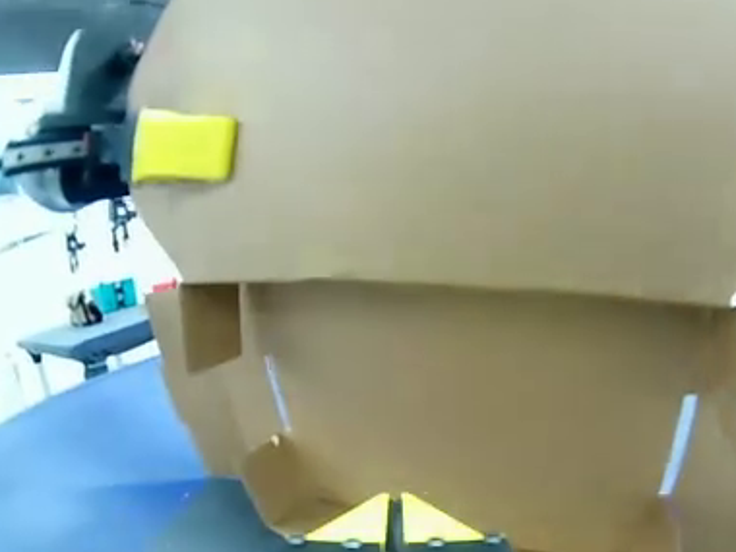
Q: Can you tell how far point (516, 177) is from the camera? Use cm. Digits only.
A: 8.5
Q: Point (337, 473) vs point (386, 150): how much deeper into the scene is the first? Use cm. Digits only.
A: 9.5
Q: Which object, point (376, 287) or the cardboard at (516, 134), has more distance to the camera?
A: point (376, 287)
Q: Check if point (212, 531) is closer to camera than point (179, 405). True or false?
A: True
